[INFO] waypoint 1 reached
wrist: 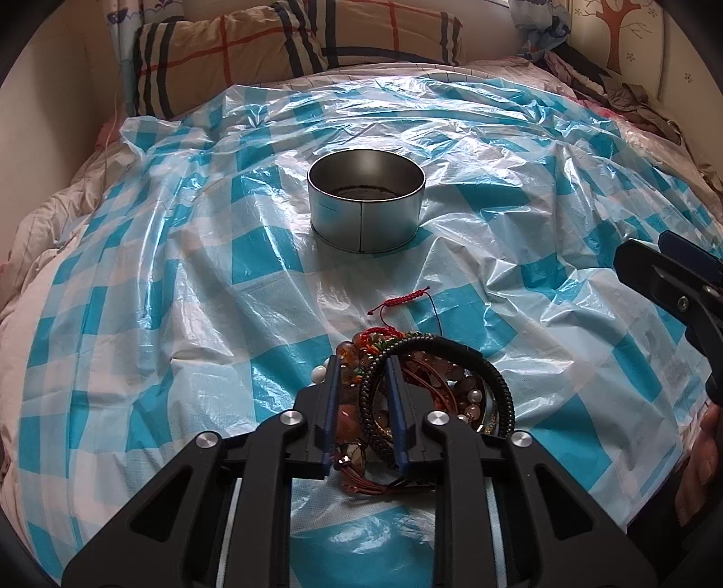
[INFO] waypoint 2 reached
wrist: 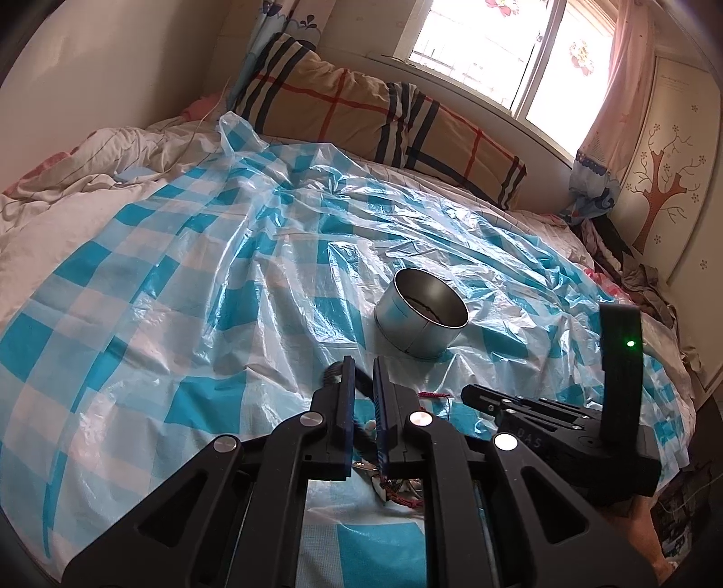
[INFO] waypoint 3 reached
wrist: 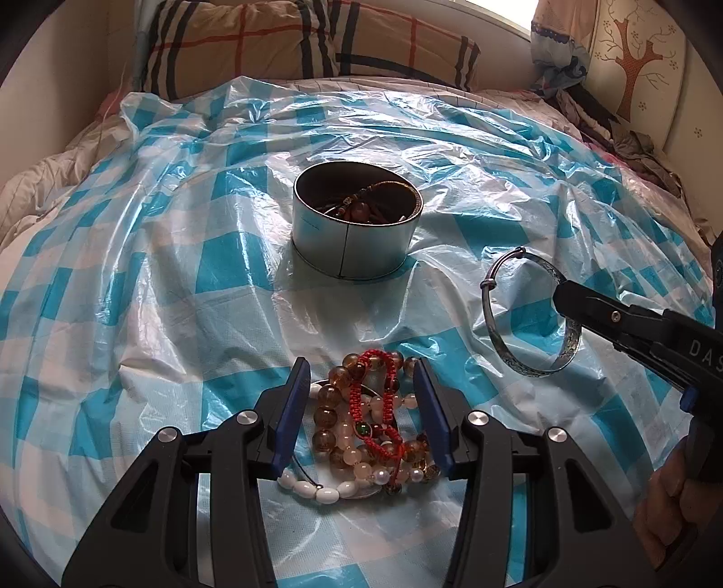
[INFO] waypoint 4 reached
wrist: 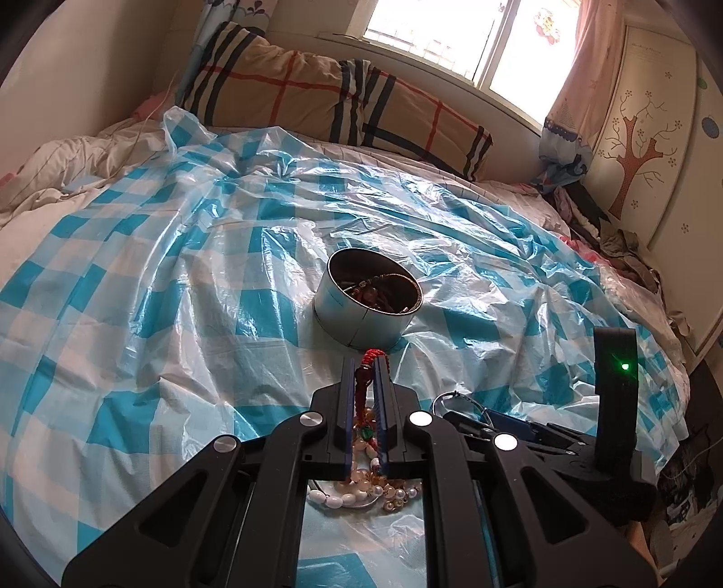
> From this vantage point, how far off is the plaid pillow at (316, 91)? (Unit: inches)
~28.2 inches
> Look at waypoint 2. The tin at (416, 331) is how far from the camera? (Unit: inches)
~10.7 inches
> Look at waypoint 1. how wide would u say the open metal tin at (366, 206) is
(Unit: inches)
~3.5 inches
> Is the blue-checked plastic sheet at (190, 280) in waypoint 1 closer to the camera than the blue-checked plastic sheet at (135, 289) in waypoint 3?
no
